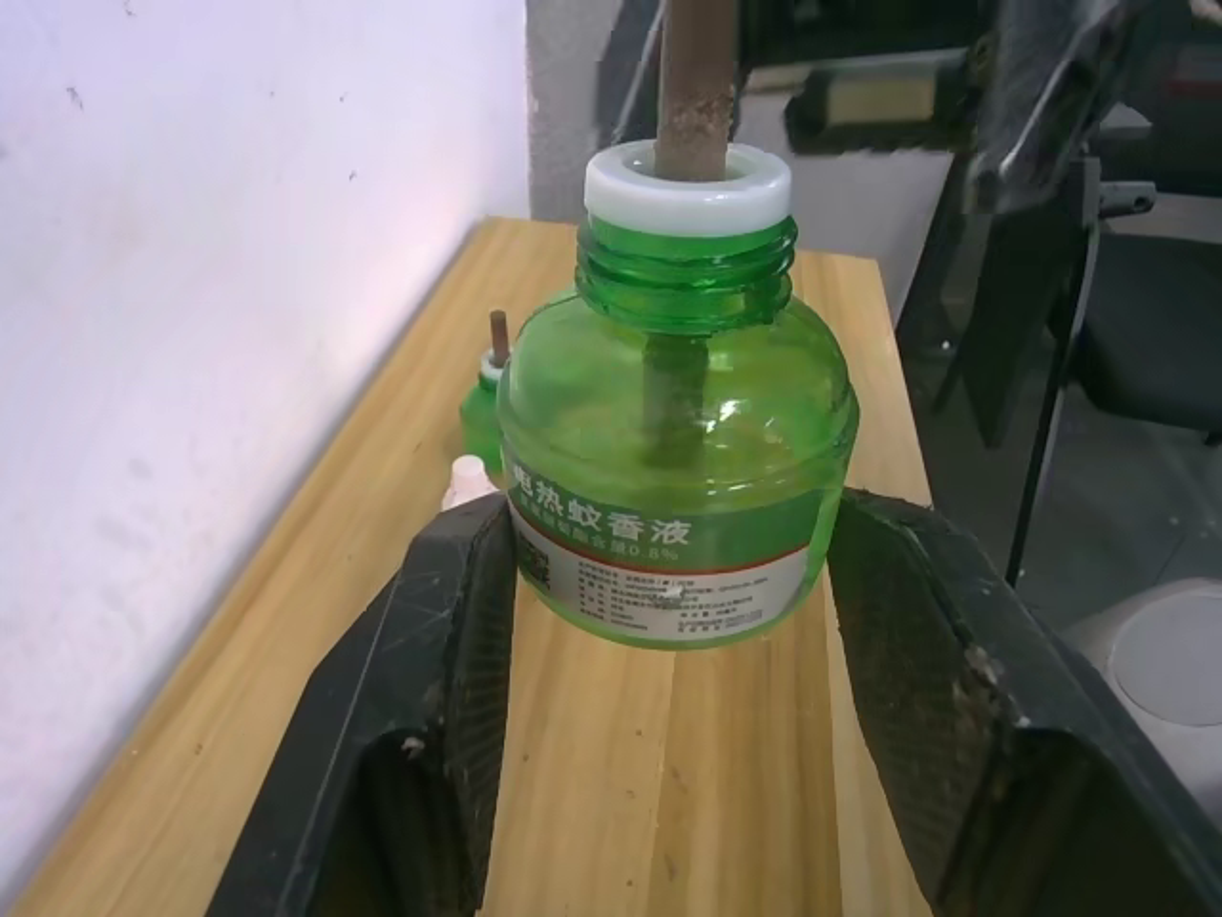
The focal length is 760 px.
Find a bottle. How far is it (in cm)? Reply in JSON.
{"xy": [676, 402], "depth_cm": 7.8}
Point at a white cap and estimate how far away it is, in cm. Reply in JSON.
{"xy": [739, 205], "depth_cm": 7.0}
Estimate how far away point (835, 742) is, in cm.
26.2
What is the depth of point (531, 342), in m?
0.087
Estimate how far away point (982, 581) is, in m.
0.070
